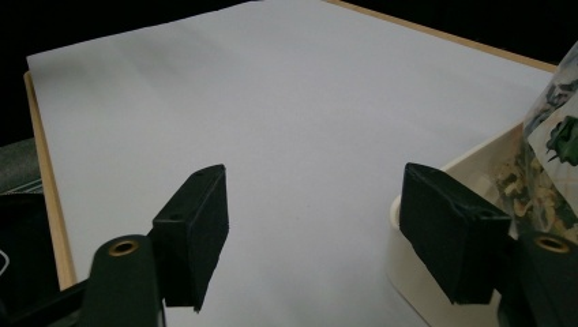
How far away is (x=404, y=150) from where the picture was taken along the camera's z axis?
26.3 cm

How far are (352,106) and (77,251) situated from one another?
27.0 centimetres

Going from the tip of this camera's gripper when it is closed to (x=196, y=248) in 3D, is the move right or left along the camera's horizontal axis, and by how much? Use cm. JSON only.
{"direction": "left", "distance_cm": 3.1}

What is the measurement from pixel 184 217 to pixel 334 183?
7.07 inches

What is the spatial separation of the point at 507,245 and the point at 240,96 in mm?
307

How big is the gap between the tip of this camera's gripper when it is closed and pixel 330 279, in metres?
0.095

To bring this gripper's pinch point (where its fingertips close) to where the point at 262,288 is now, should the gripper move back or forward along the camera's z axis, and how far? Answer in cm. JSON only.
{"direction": "forward", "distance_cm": 6.6}

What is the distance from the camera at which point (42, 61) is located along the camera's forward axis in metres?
0.425

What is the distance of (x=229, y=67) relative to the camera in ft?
1.280

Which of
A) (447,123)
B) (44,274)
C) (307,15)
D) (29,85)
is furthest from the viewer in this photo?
(307,15)

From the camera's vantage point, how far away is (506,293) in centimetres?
6.5

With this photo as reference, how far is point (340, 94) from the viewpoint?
334 mm

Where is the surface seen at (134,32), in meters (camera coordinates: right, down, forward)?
(-0.259, -0.221, 0.495)

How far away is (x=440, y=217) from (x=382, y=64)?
347 mm

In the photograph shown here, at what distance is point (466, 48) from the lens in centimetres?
41.0

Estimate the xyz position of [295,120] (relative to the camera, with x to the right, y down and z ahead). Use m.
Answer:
(0.007, -0.043, 0.301)

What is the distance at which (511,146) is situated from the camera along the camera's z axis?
0.200 metres

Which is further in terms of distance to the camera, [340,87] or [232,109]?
[340,87]

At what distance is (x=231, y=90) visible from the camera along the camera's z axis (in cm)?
34.8

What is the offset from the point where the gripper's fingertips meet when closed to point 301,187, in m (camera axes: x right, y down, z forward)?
(0.002, 0.012, 0.123)

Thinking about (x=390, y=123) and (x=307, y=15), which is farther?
(x=307, y=15)

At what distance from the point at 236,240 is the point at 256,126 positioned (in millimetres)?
130

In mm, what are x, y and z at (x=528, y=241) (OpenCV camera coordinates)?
(50, 17, 62)

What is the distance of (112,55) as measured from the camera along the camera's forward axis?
1.419ft

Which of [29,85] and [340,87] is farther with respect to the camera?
[29,85]

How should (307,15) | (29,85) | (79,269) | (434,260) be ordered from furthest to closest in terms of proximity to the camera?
(307,15), (29,85), (79,269), (434,260)

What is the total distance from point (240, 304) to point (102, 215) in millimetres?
131
